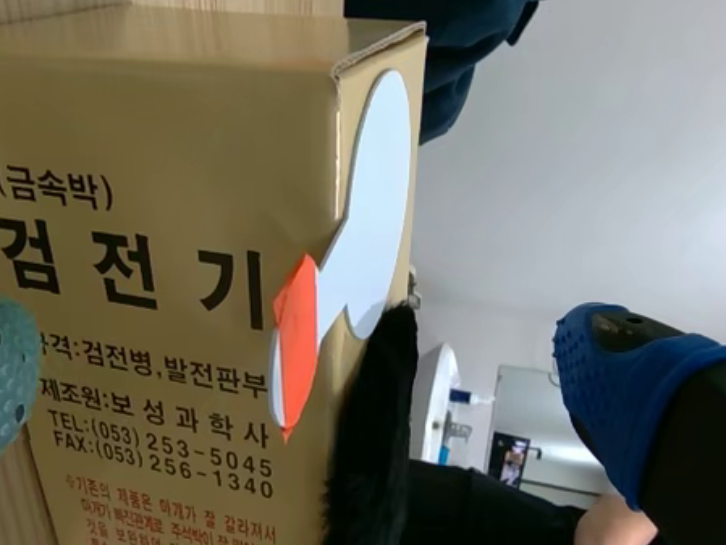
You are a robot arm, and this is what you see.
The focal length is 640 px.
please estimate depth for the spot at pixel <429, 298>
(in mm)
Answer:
Its depth is about 2474 millimeters.
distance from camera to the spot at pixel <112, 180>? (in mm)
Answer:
The spot at pixel <112, 180> sits about 142 millimeters away.
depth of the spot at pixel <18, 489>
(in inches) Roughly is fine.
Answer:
About 7 inches.
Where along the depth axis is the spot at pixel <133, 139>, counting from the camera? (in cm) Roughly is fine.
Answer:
14 centimeters.
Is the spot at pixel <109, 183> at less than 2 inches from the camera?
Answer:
Nope
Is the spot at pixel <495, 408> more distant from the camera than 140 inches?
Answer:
Nope
